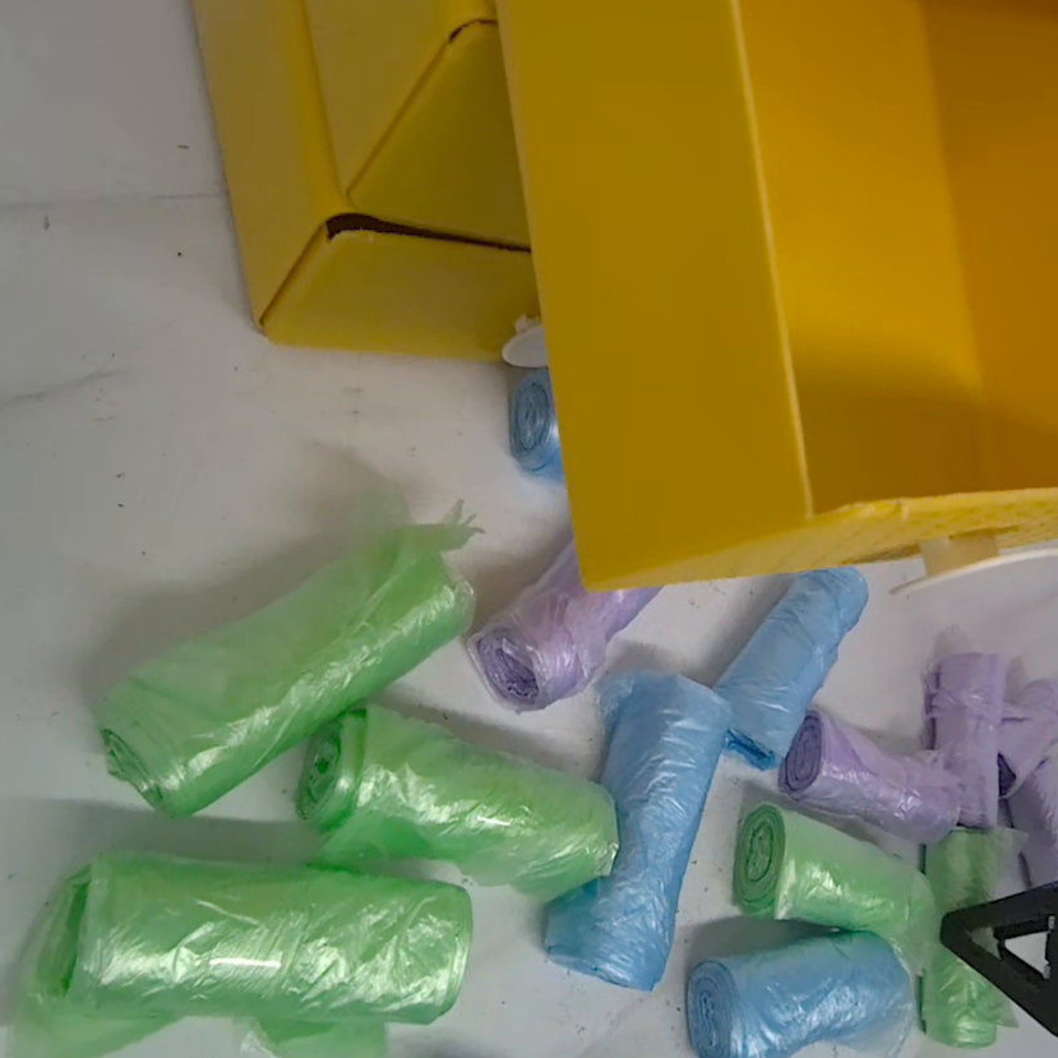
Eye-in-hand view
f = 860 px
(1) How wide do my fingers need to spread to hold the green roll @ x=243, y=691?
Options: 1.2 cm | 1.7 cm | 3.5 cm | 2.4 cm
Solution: 3.5 cm
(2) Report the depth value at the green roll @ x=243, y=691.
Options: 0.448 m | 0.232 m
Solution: 0.232 m
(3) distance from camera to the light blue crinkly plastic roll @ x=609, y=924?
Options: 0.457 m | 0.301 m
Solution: 0.301 m
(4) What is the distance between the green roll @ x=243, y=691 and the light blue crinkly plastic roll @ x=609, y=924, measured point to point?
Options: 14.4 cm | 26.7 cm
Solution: 14.4 cm
